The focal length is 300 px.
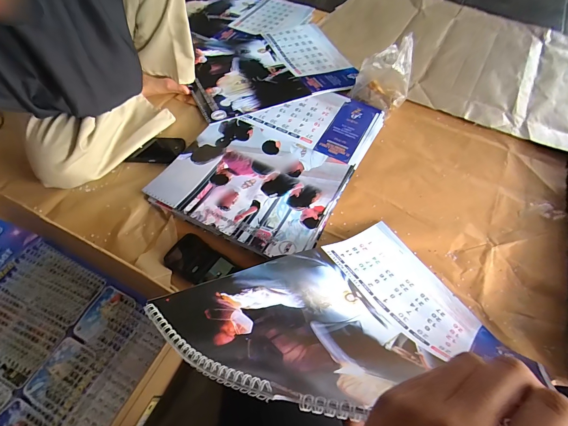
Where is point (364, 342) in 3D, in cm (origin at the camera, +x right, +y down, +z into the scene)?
(10.7, 17.4, 40.4)

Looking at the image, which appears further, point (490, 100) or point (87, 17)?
point (490, 100)

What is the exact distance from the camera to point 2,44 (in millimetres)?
491

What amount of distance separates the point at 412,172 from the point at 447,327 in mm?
394

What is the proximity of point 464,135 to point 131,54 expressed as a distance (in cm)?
86.6

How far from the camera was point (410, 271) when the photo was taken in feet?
1.999

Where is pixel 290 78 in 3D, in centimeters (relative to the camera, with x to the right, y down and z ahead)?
(1.9, -40.9, 91.8)

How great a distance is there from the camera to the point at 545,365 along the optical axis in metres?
0.535

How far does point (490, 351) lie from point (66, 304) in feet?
2.463

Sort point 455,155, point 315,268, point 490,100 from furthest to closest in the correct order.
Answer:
point 490,100 > point 455,155 > point 315,268

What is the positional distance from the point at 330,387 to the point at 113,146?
74.8 centimetres

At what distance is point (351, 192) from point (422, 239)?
19.0 centimetres

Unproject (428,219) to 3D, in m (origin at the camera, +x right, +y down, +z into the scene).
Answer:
(0.336, 0.014, 0.704)

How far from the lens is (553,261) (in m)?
0.645

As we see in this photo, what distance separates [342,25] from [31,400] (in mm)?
1364

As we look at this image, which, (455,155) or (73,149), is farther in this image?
(455,155)

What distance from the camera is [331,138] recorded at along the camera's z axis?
784 mm

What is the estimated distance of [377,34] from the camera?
1122 millimetres

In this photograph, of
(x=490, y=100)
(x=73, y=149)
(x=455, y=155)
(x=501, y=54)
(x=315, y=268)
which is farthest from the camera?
(x=501, y=54)

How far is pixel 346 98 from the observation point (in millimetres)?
880

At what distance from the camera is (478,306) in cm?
59.5

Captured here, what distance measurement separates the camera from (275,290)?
1.355 feet

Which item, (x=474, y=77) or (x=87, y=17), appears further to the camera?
(x=474, y=77)
